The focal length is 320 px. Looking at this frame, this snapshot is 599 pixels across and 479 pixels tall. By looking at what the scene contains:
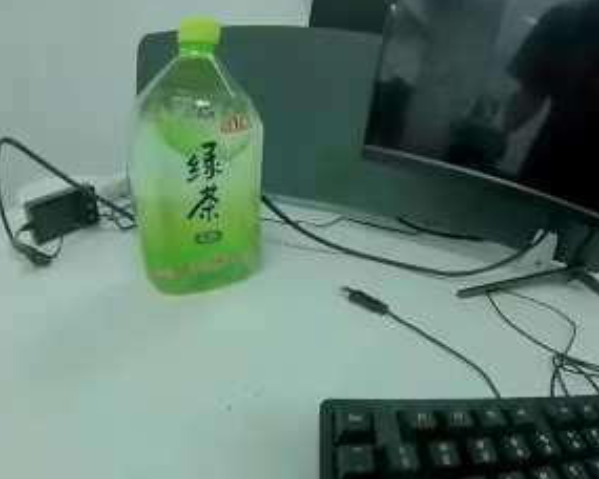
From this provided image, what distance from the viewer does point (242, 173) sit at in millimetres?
259

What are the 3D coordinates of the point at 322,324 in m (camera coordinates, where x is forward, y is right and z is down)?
(0.240, 0.016, 0.064)

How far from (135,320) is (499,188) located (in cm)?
35.2

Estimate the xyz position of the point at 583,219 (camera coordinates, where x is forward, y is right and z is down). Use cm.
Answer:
(25.6, 28.8, -4.4)

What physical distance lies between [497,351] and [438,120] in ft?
0.768

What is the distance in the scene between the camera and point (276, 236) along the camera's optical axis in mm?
403

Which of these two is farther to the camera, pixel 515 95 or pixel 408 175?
pixel 408 175

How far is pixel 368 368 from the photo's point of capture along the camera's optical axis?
19.4cm

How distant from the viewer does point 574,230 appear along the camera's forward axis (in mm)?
342

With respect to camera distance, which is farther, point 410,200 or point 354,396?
point 410,200

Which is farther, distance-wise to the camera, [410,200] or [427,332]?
[410,200]

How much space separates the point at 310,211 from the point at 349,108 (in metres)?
0.160

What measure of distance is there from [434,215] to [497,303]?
21.1cm

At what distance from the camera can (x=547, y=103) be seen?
248 millimetres

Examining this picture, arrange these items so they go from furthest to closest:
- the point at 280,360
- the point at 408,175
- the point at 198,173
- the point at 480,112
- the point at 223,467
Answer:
the point at 408,175 → the point at 480,112 → the point at 198,173 → the point at 280,360 → the point at 223,467

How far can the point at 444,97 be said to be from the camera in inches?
11.66

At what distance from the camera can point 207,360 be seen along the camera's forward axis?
0.677ft

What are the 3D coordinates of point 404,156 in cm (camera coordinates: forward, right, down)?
(33.5, 10.5, -9.2)

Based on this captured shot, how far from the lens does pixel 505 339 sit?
0.221 m

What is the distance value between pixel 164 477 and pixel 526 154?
38.1 centimetres

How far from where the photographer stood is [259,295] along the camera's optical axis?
0.279 meters

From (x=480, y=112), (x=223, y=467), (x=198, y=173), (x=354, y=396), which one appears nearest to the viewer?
(x=223, y=467)
